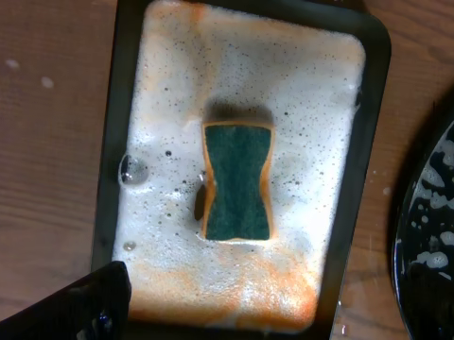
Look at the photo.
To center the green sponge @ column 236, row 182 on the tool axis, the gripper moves 2.1 cm left and 3.5 cm down.
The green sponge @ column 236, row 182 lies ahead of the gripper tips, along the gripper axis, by 12.9 cm.
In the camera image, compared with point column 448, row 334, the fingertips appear higher.
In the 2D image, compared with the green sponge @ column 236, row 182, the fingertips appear lower.
